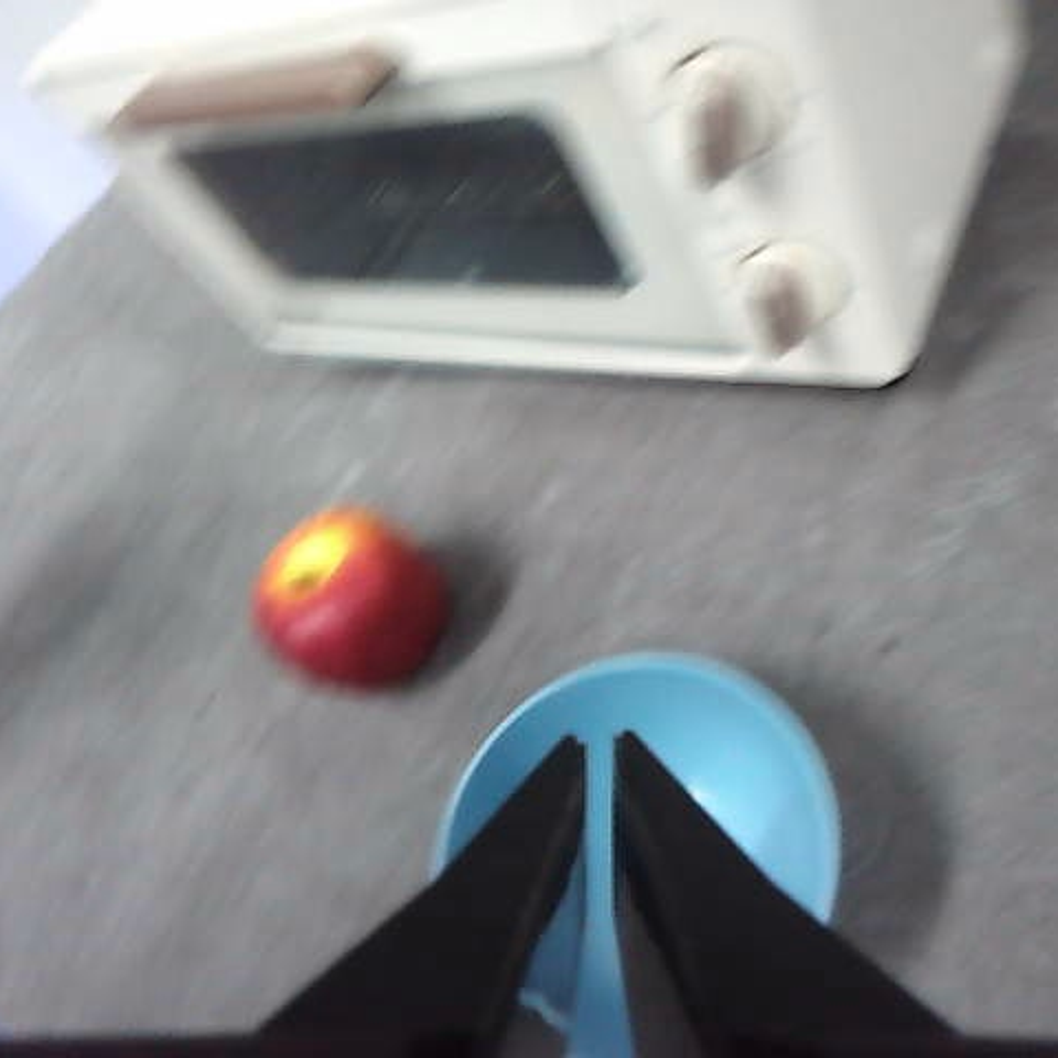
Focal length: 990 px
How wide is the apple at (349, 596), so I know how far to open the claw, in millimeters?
Somewhere near 74 mm.

